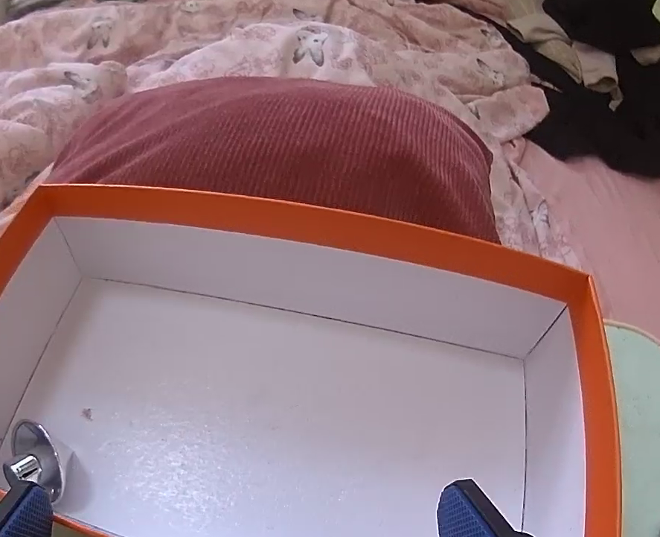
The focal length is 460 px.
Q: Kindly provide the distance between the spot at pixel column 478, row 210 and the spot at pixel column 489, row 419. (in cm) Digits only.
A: 12.5
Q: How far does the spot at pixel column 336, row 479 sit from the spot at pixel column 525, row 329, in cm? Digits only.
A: 12.2
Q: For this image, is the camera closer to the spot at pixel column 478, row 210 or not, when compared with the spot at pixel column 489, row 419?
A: No
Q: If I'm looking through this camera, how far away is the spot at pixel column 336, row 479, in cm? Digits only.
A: 19.2
